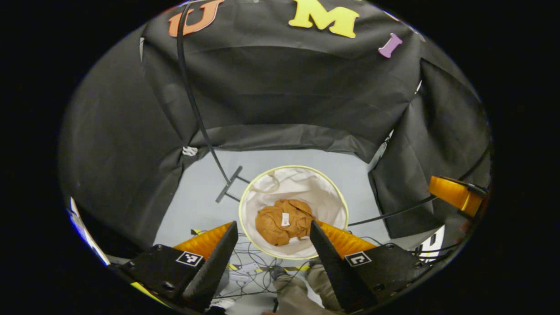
How far is the point at (289, 72) to the point at (232, 200)? (Unit: mm) Number only.

1094

In this picture, how far from the camera is the point at (289, 72)? (Unit: mm) Number only.

642

I want to know how far the point at (201, 257) is from the camera. (Unit: mm) Number only.

65

Estimate the camera's range to the point at (232, 200). (Unit: mm) Number only.

1080

what depth is the point at (379, 121) at
(Unit: mm) Number only.

679

what depth is the point at (261, 134) at
(Unit: mm) Number only.

1105

Estimate the camera's range to the point at (386, 169). (Unit: mm) Number only.

907

At what distance from the camera does the point at (217, 126) appear? (Unit: mm) Number only.

1022

